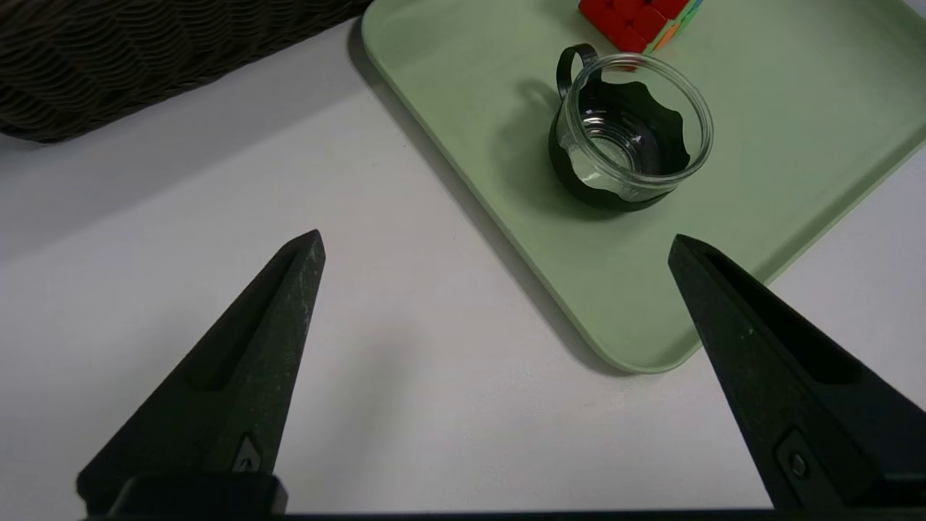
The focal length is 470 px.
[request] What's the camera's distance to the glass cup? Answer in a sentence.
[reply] The depth at the glass cup is 10.4 inches.
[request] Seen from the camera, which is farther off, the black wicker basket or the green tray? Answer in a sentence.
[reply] Comparing the green tray and the black wicker basket, the more distant object is the green tray.
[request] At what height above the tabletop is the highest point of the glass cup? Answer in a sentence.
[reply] Measured up from the tabletop, the highest point of the glass cup is at 2.1 inches.
